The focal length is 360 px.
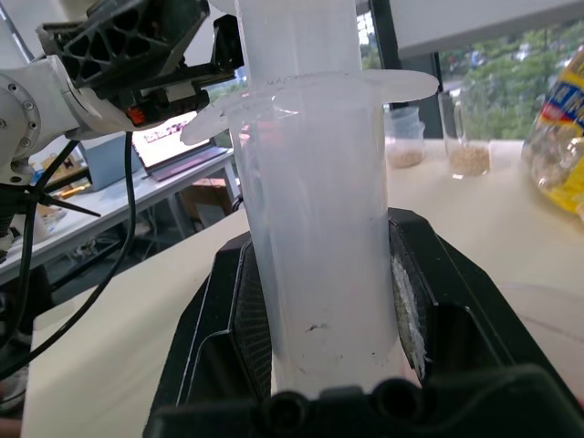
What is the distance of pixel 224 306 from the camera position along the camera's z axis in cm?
6.5

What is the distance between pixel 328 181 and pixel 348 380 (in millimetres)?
46

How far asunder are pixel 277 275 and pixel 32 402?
384 mm

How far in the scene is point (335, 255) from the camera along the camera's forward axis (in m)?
0.076

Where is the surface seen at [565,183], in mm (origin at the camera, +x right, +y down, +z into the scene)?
(281, -34, 360)

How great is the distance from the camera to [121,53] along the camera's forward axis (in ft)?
0.415

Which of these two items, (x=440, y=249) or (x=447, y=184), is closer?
(x=440, y=249)

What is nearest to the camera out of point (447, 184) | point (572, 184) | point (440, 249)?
point (440, 249)

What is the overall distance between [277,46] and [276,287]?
2.07 inches

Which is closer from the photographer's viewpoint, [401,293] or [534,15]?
[401,293]

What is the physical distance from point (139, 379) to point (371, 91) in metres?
0.347

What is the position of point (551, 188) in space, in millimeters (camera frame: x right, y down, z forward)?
(278, -31, 375)

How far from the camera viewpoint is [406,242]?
0.073 m

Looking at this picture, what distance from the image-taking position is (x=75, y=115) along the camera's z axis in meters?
0.223

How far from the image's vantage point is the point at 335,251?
0.249ft

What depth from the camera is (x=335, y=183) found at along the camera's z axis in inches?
2.90

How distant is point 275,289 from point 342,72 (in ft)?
0.162

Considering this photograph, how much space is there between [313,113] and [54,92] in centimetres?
20.5

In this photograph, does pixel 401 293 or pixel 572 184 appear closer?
pixel 401 293

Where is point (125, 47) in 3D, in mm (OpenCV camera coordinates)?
(-57, -60, 125)

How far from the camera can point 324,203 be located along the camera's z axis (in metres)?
0.074

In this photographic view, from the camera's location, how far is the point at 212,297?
2.66 inches

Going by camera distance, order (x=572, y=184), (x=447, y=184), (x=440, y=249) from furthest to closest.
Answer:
1. (x=447, y=184)
2. (x=572, y=184)
3. (x=440, y=249)
